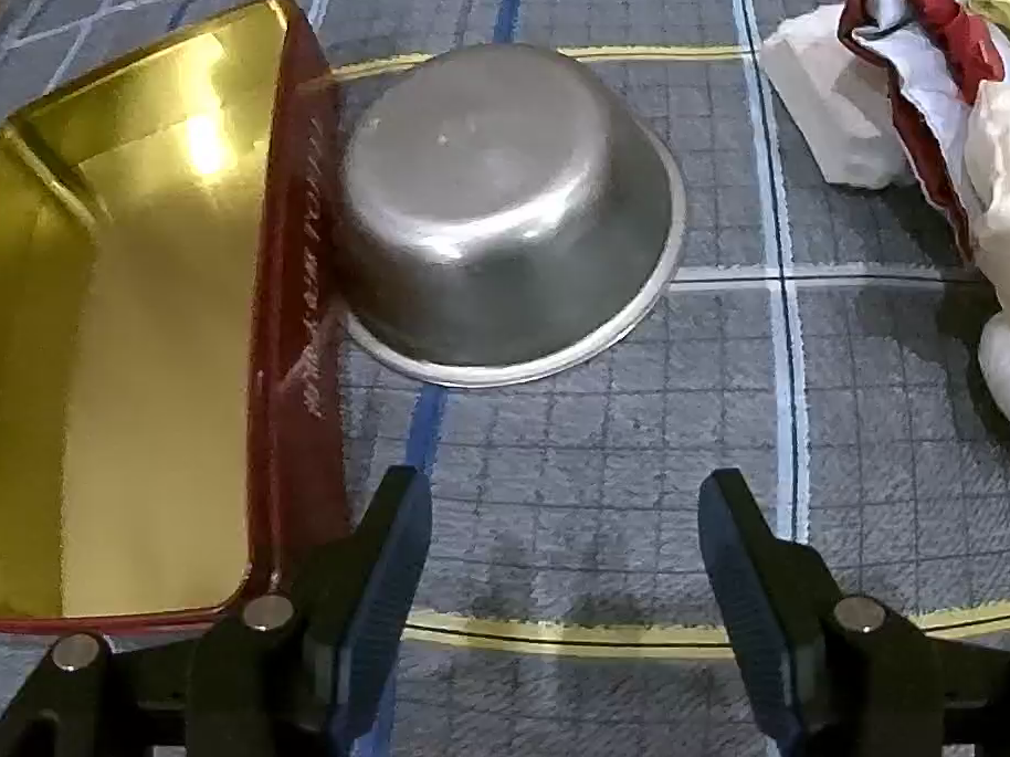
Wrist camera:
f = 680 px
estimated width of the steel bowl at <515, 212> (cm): 11.0
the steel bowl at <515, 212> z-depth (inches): 7.2
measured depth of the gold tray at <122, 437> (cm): 20.3
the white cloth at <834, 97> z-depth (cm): 20.7
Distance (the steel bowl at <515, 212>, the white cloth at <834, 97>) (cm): 11.5
